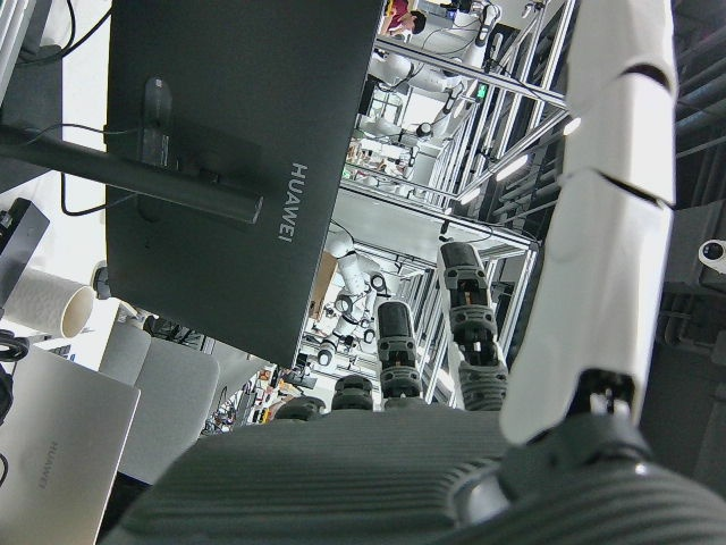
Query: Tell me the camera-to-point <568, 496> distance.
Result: Approx. 6.2 centimetres.
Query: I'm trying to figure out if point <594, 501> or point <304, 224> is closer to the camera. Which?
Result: Point <594, 501>.
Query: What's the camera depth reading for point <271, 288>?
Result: Approx. 72.6 centimetres.
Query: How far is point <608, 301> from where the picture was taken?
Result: Approx. 7.2 centimetres.
